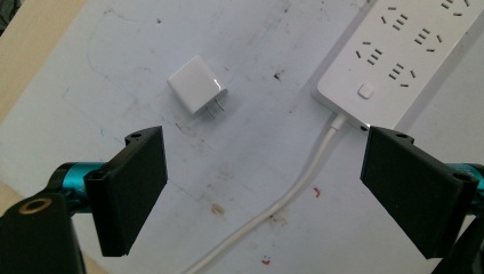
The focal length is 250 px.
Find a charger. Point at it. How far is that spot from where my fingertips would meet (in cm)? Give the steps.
Where the fingertips would meet: pixel (263, 153), depth ≈ 11.4 cm
Charger: pixel (198, 86), depth ≈ 25.9 cm
Forward = object depth - fingertip depth = 25.9 - 11.4 = 14.5 cm
Right of the fingertips ≈ -5.6 cm
Down from the fingertips ≈ -6.1 cm
Straight-line distance = √(forward² + right² + down²) = √(14.5² + (-5.6)² + (-6.1)²) = 16.7 cm
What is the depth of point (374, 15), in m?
0.244
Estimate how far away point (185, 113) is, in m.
0.286
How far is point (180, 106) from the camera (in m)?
0.286
